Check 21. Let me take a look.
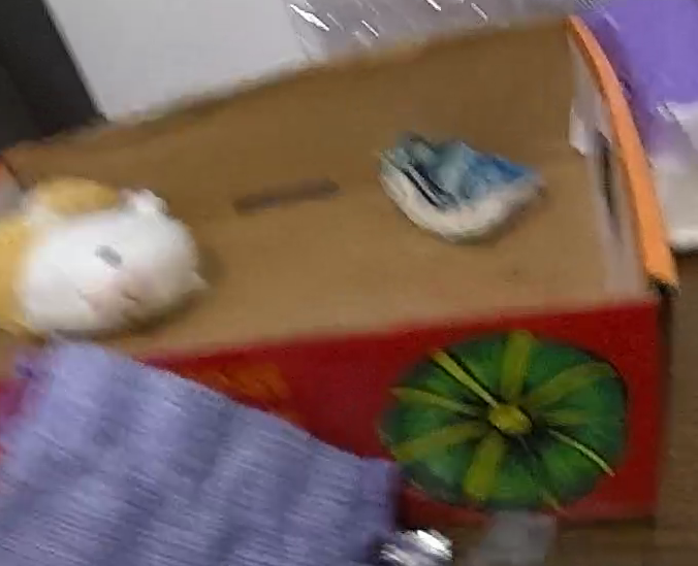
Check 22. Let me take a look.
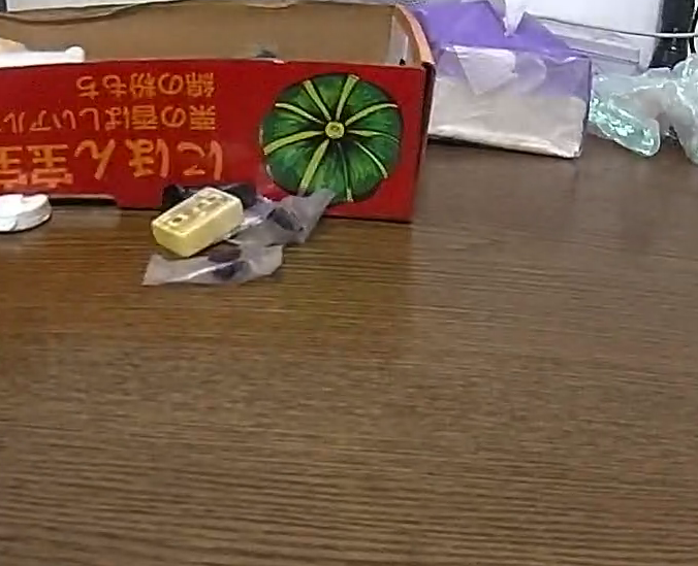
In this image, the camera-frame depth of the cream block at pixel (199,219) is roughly 29 cm.
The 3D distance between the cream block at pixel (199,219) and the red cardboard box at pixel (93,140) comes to 7 cm.
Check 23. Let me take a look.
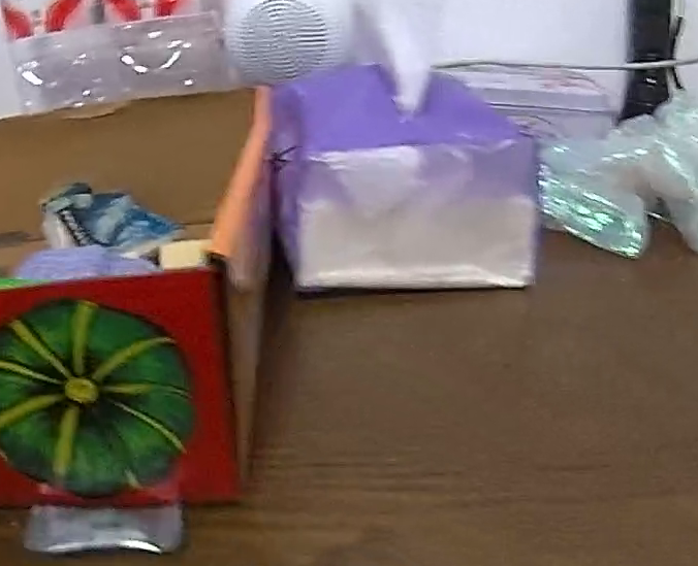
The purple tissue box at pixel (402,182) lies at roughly 29 cm from the camera.
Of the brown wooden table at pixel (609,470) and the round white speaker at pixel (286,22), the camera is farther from the round white speaker.
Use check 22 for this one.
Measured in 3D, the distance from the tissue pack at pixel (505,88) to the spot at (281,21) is 16 cm.
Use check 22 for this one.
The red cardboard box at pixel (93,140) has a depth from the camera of 31 cm.
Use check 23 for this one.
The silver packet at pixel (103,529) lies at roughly 18 cm from the camera.
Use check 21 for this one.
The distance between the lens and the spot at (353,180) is 39 cm.
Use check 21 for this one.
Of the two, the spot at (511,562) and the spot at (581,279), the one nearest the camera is the spot at (511,562).
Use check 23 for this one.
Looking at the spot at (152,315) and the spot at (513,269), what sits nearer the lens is the spot at (152,315).
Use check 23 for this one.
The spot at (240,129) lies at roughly 37 cm from the camera.
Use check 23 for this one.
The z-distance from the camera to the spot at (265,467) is 21 cm.
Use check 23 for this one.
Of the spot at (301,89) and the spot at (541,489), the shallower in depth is the spot at (541,489).
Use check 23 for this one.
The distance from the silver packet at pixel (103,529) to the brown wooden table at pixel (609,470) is 14 cm.
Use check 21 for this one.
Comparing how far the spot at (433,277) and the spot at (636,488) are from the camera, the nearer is the spot at (636,488).
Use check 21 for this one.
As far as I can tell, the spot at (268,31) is 49 cm from the camera.
